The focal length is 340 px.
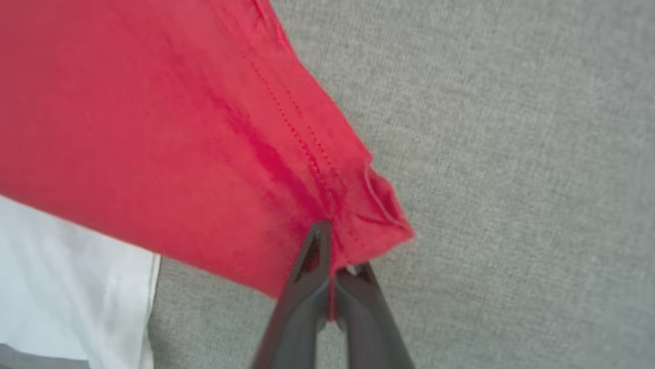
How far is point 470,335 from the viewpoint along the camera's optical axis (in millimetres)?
142

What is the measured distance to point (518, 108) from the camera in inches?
5.40

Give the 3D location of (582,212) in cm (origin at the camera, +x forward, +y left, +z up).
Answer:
(14.0, -10.6, -1.2)

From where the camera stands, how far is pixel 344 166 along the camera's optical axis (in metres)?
0.126

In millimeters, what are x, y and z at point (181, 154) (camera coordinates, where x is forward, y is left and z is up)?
(132, 58, 12)

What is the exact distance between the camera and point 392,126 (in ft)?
0.447

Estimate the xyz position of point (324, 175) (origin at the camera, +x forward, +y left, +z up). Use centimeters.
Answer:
(12.7, 0.1, 0.3)

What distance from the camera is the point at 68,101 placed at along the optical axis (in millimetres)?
131

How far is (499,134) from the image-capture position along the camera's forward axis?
5.40 inches

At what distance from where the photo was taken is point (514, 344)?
0.142m

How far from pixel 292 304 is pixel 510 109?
0.388ft

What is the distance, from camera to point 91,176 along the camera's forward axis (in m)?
0.132

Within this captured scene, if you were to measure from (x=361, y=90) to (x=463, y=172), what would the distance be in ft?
0.173

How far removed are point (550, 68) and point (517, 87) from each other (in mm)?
16

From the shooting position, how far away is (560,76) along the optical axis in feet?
0.451

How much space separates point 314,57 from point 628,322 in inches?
6.91

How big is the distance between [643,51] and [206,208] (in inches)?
7.51

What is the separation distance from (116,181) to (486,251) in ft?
0.506
